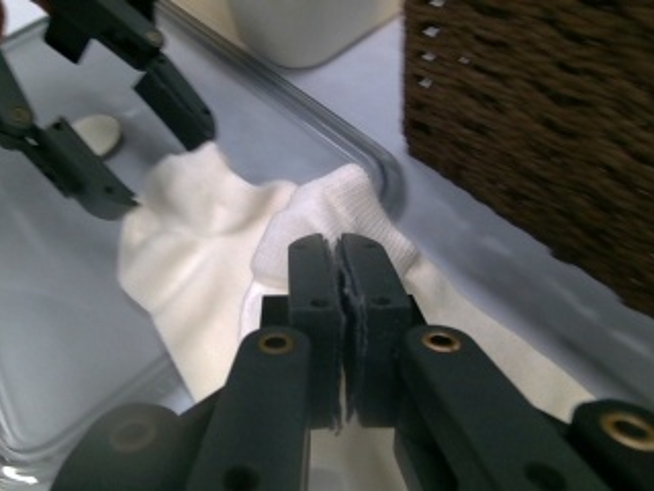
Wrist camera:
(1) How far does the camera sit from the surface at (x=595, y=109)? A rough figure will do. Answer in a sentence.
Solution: Its depth is about 5in.
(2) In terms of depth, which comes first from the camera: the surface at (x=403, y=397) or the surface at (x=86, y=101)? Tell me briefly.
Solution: The surface at (x=403, y=397).
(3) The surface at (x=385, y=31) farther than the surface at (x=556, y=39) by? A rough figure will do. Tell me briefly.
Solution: 5in, approximately.
